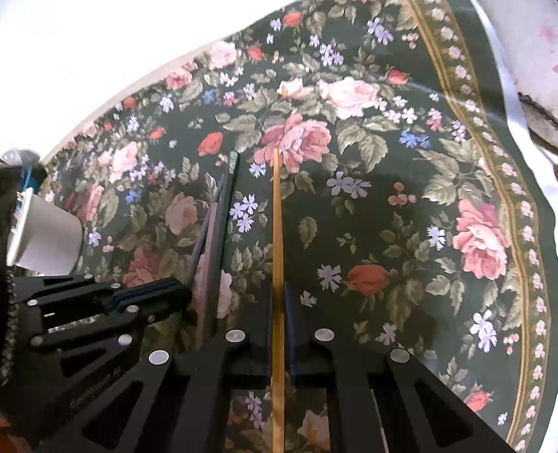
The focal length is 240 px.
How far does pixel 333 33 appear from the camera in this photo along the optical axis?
0.180 metres

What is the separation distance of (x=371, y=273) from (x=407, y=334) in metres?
0.043

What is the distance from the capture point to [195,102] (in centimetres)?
24.0

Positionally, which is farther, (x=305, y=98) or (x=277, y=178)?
(x=305, y=98)

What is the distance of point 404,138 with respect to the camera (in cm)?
15.9

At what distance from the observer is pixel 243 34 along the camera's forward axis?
8.59 inches

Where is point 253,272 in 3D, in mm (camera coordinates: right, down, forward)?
(-16, 29, 149)

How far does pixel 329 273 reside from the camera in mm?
134

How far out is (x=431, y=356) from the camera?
0.350 feet

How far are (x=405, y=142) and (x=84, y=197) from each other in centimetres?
37.2

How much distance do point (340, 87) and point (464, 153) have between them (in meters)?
0.124

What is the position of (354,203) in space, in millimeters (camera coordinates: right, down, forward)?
(47, -15, 146)

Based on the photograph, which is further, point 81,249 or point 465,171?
point 81,249

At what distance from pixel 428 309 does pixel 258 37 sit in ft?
0.994

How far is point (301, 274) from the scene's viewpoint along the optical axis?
139 mm

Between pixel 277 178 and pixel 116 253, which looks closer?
pixel 277 178

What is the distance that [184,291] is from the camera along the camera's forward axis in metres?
0.151

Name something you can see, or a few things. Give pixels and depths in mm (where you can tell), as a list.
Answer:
- white cup [45, 240]
- floral tablecloth [398, 204]: 139 mm
- yellow wooden chopstick [277, 224]
